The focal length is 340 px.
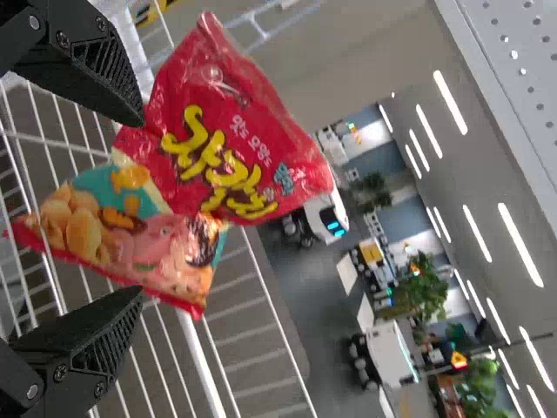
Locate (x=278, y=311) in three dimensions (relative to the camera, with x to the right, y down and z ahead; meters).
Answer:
(0.004, 0.322, 1.041)

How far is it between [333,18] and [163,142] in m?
1.31

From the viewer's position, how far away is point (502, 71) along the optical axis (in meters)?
0.28

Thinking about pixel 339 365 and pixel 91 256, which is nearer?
pixel 91 256

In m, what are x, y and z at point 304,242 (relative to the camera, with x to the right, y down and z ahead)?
(0.318, 0.446, 4.139)

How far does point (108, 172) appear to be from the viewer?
243 millimetres

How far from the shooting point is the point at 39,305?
44.0 centimetres

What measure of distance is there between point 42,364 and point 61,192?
0.19 meters

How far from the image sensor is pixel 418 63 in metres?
1.69

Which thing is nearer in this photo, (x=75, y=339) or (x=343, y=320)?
(x=75, y=339)

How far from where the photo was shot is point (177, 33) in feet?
5.13

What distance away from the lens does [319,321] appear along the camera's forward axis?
411.0cm

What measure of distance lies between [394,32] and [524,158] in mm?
1264

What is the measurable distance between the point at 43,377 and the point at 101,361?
1.12 inches

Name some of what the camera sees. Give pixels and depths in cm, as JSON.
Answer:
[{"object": "bag", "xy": [218, 148], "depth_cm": 24.3}]

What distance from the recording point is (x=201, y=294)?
0.31 meters

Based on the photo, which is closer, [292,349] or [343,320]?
[292,349]

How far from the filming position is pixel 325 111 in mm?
1827
